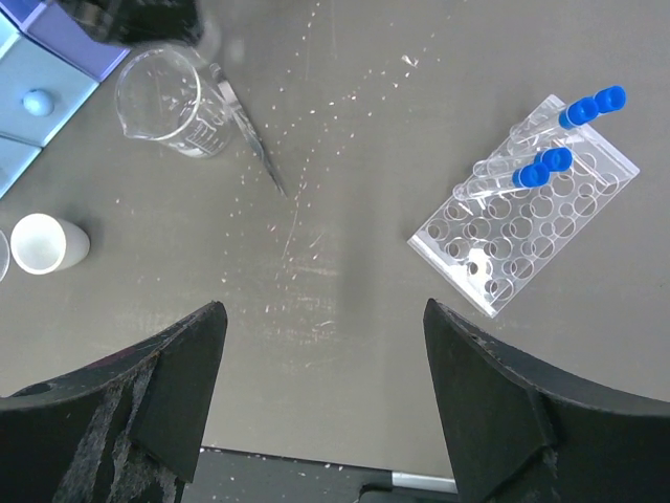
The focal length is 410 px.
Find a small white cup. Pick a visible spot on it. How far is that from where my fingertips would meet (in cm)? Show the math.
Where the fingertips would meet: at (324, 311), depth ≈ 14.9 cm
Small white cup: at (47, 243), depth ≈ 30.6 cm
Ahead = object depth - fingertip depth = 30.6 - 14.9 = 15.7 cm
Right of the fingertips ≈ -21.3 cm
Down from the fingertips ≈ -2.9 cm
Total distance = sqrt(ahead^2 + right^2 + down^2) = sqrt(15.7^2 + (-21.3)^2 + (-2.9)^2) = 26.6 cm
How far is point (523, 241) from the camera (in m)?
0.299
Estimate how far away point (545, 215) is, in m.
0.297
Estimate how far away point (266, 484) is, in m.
0.320
